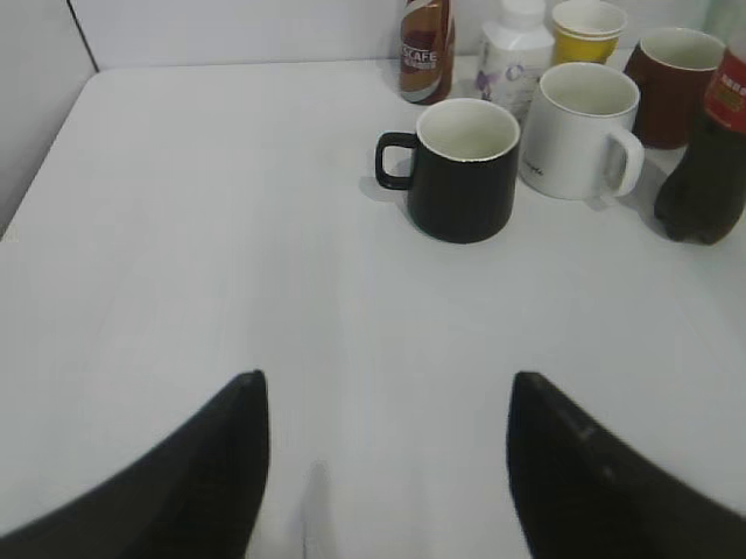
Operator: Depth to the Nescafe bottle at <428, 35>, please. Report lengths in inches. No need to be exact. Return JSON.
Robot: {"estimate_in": 22}
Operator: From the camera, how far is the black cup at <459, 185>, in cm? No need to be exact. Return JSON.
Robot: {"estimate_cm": 43}
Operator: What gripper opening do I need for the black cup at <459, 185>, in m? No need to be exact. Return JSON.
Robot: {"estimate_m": 0.11}
